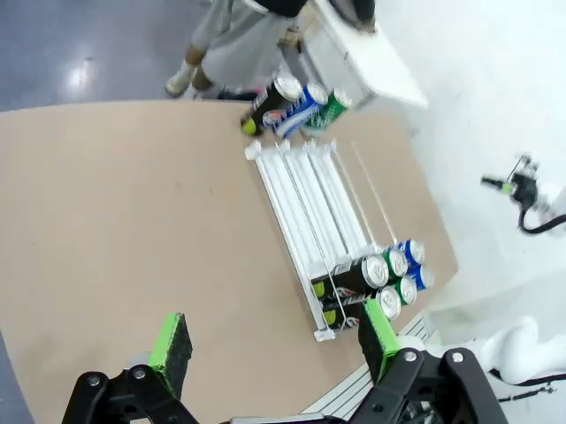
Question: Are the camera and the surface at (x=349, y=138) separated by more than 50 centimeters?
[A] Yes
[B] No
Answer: A

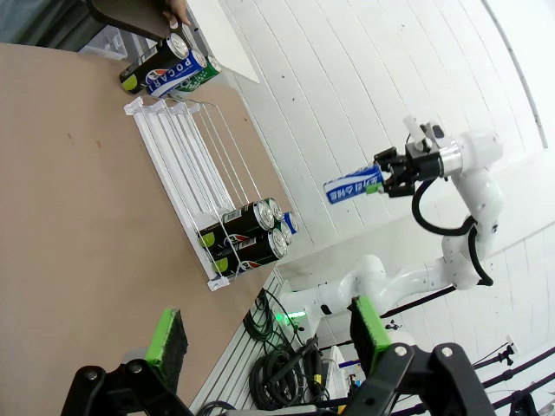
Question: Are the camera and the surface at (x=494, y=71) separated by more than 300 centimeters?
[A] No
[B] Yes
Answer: A

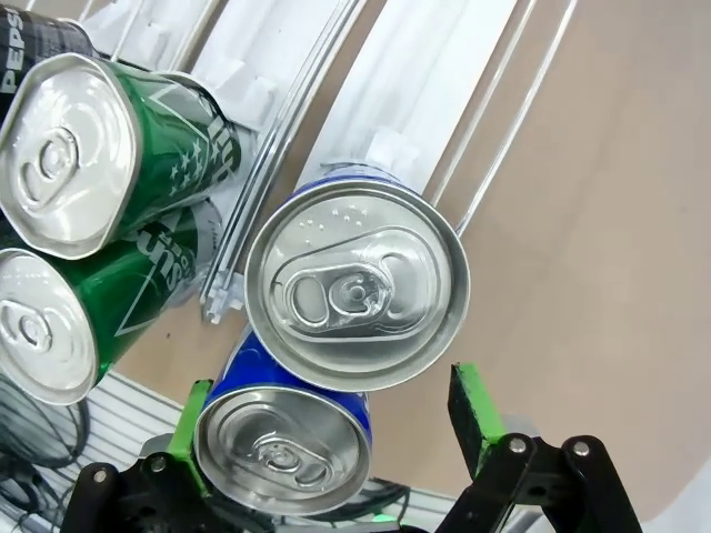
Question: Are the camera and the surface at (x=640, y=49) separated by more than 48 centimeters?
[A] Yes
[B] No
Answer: B

